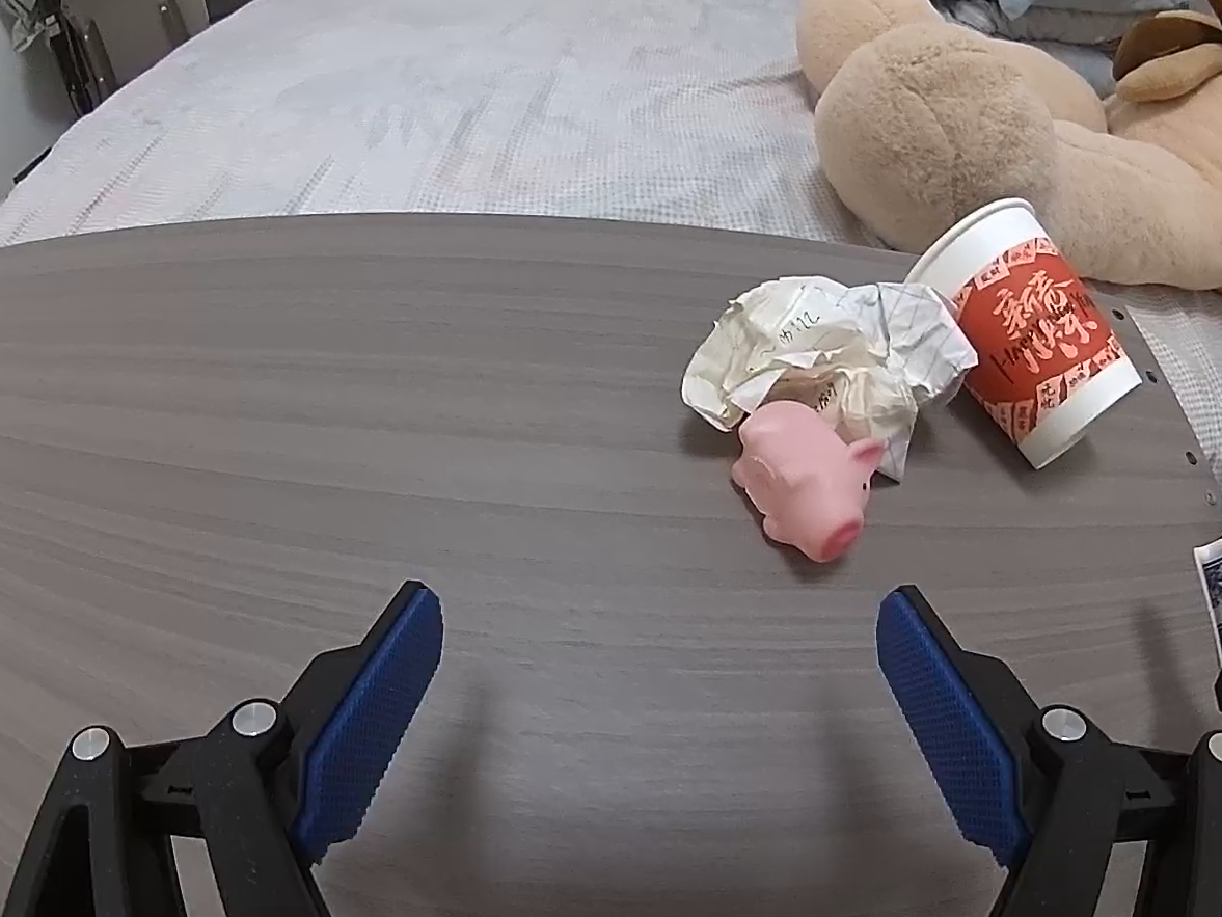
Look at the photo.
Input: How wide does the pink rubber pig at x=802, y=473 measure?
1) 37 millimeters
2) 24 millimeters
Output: 1)
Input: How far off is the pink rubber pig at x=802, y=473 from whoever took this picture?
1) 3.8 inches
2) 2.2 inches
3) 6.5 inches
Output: 3)
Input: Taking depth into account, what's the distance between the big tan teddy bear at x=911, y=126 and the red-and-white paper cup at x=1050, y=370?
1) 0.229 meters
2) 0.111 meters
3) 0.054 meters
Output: 1)
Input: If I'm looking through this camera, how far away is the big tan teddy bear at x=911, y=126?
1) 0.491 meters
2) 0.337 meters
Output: 2)
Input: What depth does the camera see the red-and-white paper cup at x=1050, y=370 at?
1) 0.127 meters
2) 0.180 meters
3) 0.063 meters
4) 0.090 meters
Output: 2)
